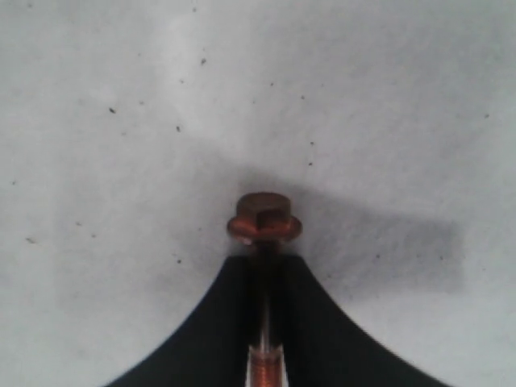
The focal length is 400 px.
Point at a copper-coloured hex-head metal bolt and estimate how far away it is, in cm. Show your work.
Location: (264, 219)
Edge pixels: (231, 219), (293, 216)
Span in the image = √((293 − 231)² + (219 − 216)²) = 62 px
True span ≈ 1.7 cm
Depth = focal length × true span / span in the image = 400 × 1.7 / 62 = 11.0 cm
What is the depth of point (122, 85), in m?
0.113
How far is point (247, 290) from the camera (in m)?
0.102
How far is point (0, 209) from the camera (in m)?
0.121
